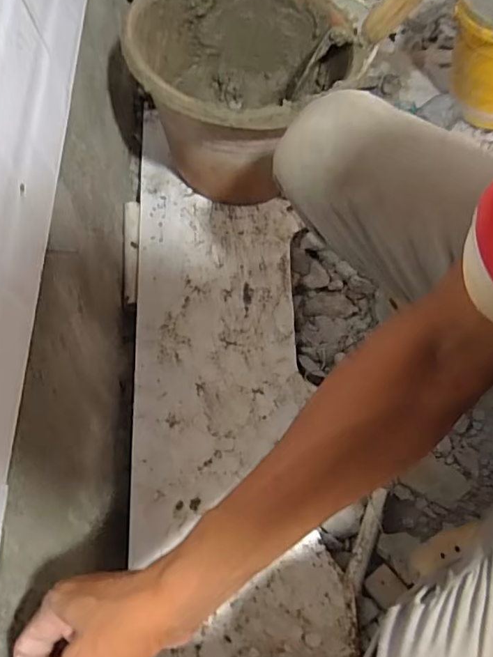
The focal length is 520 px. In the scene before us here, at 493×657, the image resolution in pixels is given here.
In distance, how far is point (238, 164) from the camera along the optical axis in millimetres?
698

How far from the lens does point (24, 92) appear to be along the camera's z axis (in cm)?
49.0

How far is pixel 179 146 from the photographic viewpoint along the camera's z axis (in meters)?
0.73

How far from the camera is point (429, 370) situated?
1.064ft

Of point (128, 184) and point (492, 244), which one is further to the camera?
point (128, 184)

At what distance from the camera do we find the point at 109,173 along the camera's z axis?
0.73 meters

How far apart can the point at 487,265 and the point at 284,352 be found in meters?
0.43

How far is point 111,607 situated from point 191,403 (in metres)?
0.35

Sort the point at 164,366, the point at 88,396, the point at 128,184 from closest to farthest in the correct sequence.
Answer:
the point at 88,396, the point at 164,366, the point at 128,184

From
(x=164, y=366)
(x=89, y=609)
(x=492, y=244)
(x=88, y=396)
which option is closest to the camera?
(x=492, y=244)

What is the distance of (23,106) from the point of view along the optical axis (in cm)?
48.8

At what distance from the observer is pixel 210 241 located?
77.5cm

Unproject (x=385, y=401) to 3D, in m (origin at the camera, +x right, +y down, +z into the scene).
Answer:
(0.089, 0.047, 0.325)

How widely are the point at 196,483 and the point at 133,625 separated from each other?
0.31 m

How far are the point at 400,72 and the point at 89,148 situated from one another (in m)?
0.62

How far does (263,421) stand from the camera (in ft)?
2.13

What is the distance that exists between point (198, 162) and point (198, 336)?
0.23 m

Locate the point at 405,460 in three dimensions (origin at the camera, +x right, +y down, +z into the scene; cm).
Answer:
(10.6, 8.8, 33.6)

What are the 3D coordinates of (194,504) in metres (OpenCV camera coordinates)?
(-0.060, 0.207, 0.608)

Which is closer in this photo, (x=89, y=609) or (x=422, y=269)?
(x=89, y=609)

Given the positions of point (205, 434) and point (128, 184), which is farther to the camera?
point (128, 184)

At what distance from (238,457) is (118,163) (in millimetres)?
453

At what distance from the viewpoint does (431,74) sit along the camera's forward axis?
996 mm
